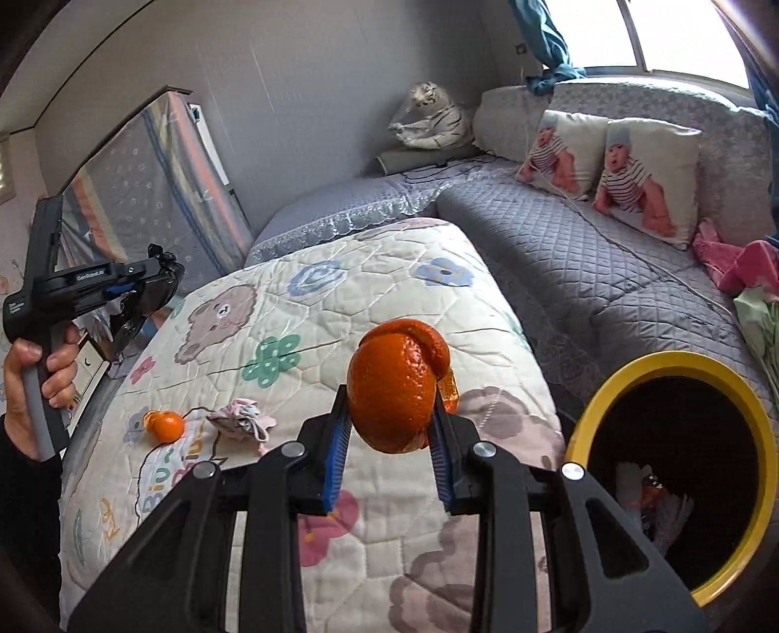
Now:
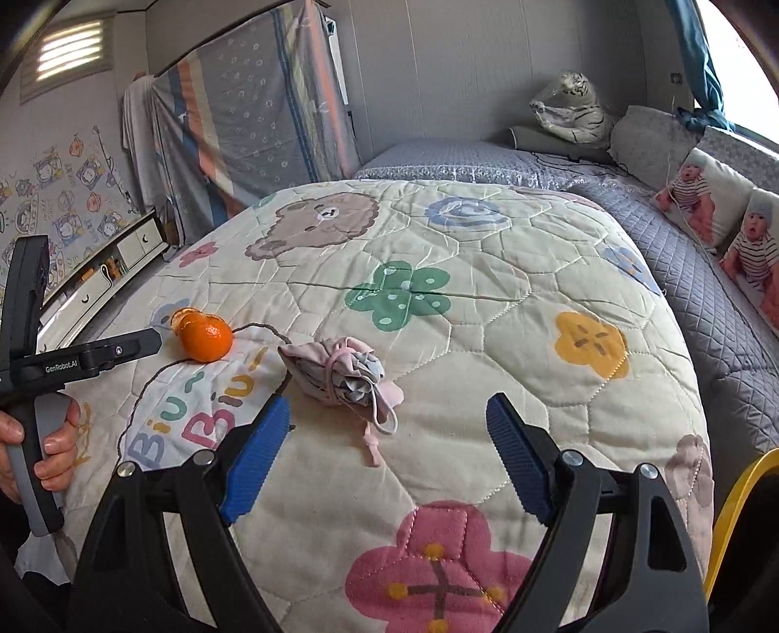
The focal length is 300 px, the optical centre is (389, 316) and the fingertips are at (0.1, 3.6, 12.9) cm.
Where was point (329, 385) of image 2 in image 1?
[234, 428]
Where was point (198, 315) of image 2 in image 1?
[158, 414]
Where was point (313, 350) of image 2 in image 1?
[222, 411]
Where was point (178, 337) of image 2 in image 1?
[151, 432]
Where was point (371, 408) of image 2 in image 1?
[254, 432]
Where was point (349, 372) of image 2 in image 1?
[238, 416]
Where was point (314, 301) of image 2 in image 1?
[224, 382]
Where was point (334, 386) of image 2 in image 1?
[236, 427]
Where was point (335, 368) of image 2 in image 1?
[233, 417]
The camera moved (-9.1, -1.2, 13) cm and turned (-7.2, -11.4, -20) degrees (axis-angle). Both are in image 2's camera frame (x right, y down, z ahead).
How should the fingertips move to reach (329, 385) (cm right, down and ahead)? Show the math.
Match in image 1: (234, 428)
Lens distortion: too large to triangulate
Depth by eye: about 16.8 cm
Right of the camera: about -3.5 cm
Down from the camera: about 4.0 cm
From the fingertips = (right, down, depth) - fingertips = (-3.5, 4.0, 16.8) - (0.1, 3.6, 12.9) = (-3.6, 0.4, 3.9) cm
If I closed now, would that point be between the fingertips? no
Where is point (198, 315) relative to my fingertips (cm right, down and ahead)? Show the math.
Match in image 1: (158, 414)
Lens distortion: too large to triangulate
Depth by eye: about 23.5 cm
Right of the camera: about -17.5 cm
Down from the camera: about -0.1 cm
From the fingertips = (right, down, depth) - fingertips = (-17.5, -0.1, 23.5) - (0.1, 3.6, 12.9) = (-17.6, -3.7, 10.6) cm
If I closed now, would that point be between the fingertips? no
